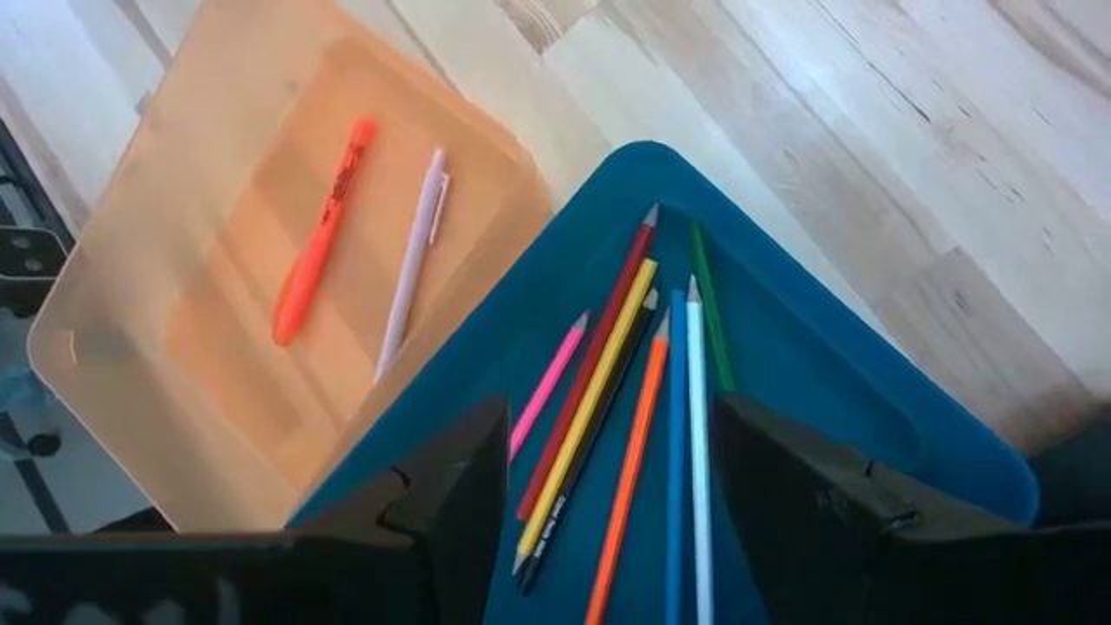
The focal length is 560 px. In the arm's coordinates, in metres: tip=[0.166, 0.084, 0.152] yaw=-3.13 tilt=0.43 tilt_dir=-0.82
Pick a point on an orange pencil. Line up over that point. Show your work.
Orange pencil: at (657, 356)
Where the gripper would land: (680, 340)
Gap right in the picture ≈ -0.011 m
Gap up in the picture ≈ -0.009 m
Picture right, in the arm's axes = (cos(yaw), sin(yaw)) = (cos(-3.13), sin(-3.13)) = (-1.000, -0.012)
Picture up, in the arm's axes = (-sin(yaw), cos(yaw)) = (0.012, -1.000)
Move = gap right * picture right + gap up * picture up = -0.011 * (-1.000, -0.012) + (-0.009) * (0.012, -1.000) = (0.011, 0.009) m
Goal = tip + move = (0.166, 0.084) + (0.011, 0.009) = (0.177, 0.093) m
Distance to move = sqrt(0.011^2 + 0.009^2) = 0.014 m
Already lined up (within 0.02 m)? 0.014 < 0.02, so yes
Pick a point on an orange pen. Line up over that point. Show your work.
Orange pen: at (295, 301)
Where the gripper would land: (680, 340)
Gap right in the picture ≈ -0.220 m
Gap up in the picture ≈ 0.017 m
Picture right, in the arm's axes = (cos(yaw), sin(yaw)) = (cos(-3.13), sin(-3.13)) = (-1.000, -0.012)
Picture up, in the arm's axes = (-sin(yaw), cos(yaw)) = (0.012, -1.000)
Move = gap right * picture right + gap up * picture up = -0.220 * (-1.000, -0.012) + 0.017 * (0.012, -1.000) = (0.220, -0.014) m
Goal = tip + move = (0.166, 0.084) + (0.220, -0.014) = (0.386, 0.070) m
Distance to move = sqrt(0.220^2 + (-0.014)^2) = 0.220 m
Already lined up (within 0.02 m)? 0.220 >= 0.02, so no
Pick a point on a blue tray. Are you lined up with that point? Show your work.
Blue tray: at (823, 372)
Where the gripper would land: (680, 340)
Gap right in the picture ≈ 0.063 m
Gap up in the picture ≈ -0.014 m
Picture right, in the arm's axes = (cos(yaw), sin(yaw)) = (cos(-3.13), sin(-3.13)) = (-1.000, -0.012)
Picture up, in the arm's axes = (-sin(yaw), cos(yaw)) = (0.012, -1.000)
Move = gap right * picture right + gap up * picture up = 0.063 * (-1.000, -0.012) + (-0.014) * (0.012, -1.000) = (-0.063, 0.013) m
Goal = tip + move = (0.166, 0.084) + (-0.063, 0.013) = (0.103, 0.097) m
Distance to move = sqrt((-0.063)^2 + 0.013^2) = 0.064 m
Lined up (within 0.02 m)? 0.064 >= 0.02, so no
